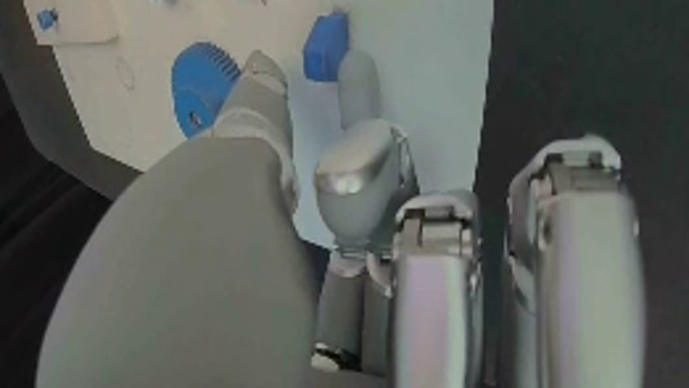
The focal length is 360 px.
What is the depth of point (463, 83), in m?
0.130
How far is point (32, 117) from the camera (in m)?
0.503
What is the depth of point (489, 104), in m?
0.128
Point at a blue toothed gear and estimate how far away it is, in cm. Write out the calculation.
Location: (201, 77)
Edges: (178, 122), (217, 48)
Size in pixels = sqrt((217 - 178)**2 + (122 - 48)**2) = 84 px
True size ~ 4.7 cm
Distance = focal length * true size / size in pixels = 360 * 4.7 / 84 = 20.1 cm
